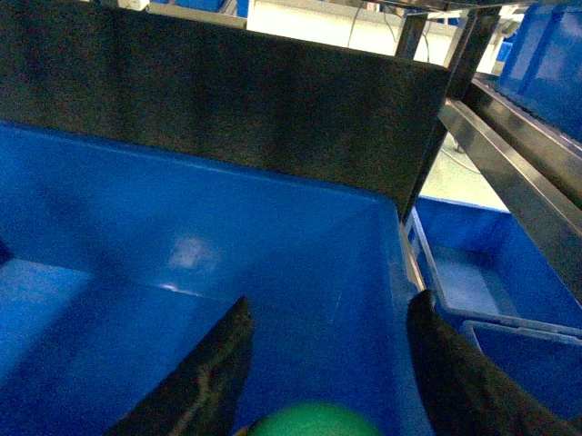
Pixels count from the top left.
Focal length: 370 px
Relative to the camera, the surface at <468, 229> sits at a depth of 1053 millimetres.
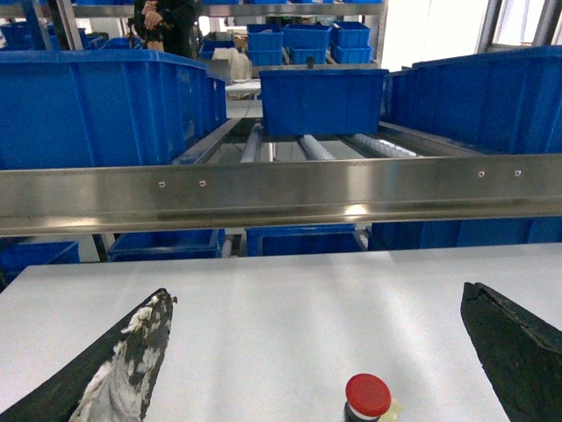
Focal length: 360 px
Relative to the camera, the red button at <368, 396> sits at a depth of 292 millimetres.
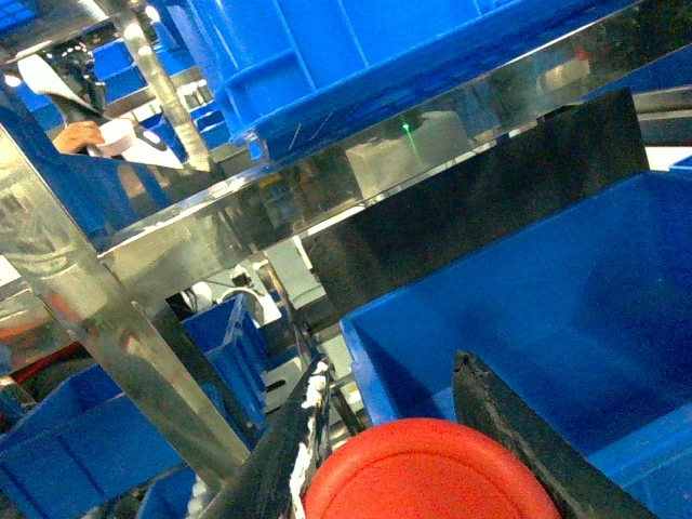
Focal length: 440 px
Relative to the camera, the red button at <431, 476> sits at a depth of 65 millimetres.
